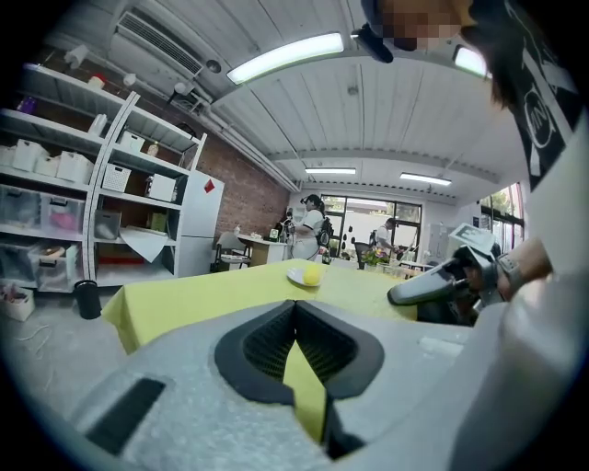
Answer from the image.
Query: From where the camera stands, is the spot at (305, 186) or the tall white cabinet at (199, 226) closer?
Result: The tall white cabinet at (199, 226) is nearer.
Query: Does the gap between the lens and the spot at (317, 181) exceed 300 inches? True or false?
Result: False
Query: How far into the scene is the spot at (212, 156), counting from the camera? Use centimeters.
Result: About 209.6 centimeters from the camera.
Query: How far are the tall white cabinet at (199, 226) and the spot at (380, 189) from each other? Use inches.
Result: Roughly 186.7 inches in a straight line.
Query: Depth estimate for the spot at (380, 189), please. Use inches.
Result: Roughly 152.6 inches from the viewpoint.
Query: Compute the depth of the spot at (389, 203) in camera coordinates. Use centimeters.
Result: Approximately 400.8 centimeters.
